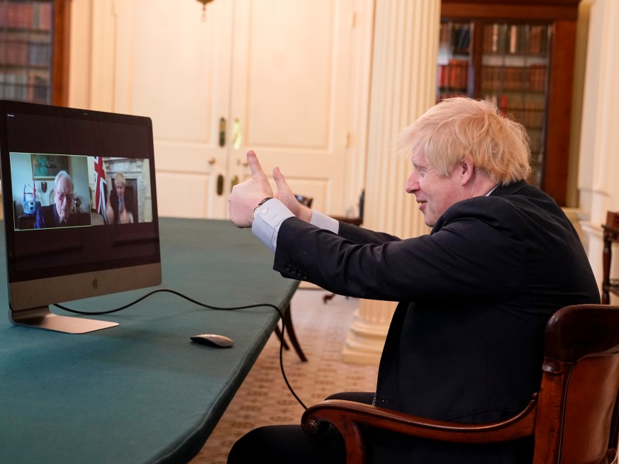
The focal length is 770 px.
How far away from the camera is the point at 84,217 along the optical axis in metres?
1.74

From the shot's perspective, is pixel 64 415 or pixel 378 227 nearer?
pixel 64 415

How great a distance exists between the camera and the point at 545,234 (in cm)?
143

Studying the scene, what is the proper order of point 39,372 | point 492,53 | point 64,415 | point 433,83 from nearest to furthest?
point 64,415 → point 39,372 → point 433,83 → point 492,53

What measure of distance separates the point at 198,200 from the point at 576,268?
18.1ft

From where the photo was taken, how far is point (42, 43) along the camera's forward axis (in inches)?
255

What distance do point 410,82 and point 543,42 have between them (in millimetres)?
2665

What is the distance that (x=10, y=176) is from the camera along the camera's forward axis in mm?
1564

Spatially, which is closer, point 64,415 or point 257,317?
point 64,415

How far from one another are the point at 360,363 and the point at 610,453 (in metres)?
2.89

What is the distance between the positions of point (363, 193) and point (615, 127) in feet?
5.42

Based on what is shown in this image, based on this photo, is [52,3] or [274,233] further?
[52,3]

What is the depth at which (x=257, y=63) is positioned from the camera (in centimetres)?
661

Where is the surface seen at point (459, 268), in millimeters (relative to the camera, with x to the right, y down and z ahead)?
(273, 66, 1398)

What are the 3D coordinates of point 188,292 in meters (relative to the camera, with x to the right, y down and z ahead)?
(-0.35, 0.17, 2.22)

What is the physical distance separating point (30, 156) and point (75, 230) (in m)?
0.20

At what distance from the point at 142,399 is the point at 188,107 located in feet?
18.7

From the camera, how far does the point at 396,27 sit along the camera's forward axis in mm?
4216

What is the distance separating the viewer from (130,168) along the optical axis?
6.23 ft

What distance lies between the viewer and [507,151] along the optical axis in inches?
61.1

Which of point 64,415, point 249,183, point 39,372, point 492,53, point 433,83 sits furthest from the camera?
point 492,53

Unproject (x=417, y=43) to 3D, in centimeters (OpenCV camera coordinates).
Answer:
(60, -104, 423)

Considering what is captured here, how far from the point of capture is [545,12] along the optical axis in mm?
6272
